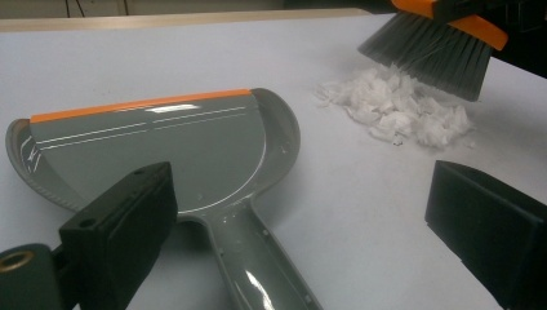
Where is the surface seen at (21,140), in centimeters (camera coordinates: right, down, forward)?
(-16.5, -1.0, 18.1)

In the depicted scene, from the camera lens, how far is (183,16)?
46.0 centimetres

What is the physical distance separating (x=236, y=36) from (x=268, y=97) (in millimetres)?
177

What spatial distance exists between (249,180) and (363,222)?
8.4cm

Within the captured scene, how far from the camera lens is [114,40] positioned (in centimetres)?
31.5

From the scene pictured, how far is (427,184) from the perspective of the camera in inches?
9.12

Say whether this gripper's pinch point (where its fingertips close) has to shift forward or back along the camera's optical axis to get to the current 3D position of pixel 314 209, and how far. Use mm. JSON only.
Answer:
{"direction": "forward", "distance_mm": 79}

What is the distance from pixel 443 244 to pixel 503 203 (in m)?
0.146

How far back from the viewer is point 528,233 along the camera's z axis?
0.061 metres

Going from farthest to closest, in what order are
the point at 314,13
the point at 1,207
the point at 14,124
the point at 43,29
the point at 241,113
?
the point at 314,13 > the point at 43,29 > the point at 241,113 > the point at 14,124 > the point at 1,207

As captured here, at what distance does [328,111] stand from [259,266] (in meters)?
0.198

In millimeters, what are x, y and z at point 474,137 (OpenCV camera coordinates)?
(215, -19, 299)

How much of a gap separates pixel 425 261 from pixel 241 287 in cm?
12.8

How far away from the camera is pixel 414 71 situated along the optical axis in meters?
0.294

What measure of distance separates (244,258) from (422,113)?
0.279m

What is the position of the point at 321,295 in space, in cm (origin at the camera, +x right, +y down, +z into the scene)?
(2.6, 7.6, 15.2)

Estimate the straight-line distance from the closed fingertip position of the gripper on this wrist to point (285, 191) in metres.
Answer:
0.088

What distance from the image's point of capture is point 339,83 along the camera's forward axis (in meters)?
0.335

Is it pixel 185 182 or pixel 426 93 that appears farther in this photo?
pixel 426 93

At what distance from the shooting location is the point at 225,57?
0.333m

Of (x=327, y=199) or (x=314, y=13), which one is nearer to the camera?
(x=327, y=199)

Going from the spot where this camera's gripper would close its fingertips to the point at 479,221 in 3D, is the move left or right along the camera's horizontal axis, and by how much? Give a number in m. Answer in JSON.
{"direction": "right", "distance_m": 0.044}

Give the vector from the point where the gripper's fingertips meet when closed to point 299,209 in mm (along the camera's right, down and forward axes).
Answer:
(8, 30, 77)

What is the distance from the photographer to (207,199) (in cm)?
18.1

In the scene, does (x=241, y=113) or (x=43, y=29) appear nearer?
(x=241, y=113)

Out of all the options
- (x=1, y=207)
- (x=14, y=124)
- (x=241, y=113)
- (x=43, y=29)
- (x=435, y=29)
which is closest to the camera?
(x=1, y=207)

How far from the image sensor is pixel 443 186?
0.279 ft
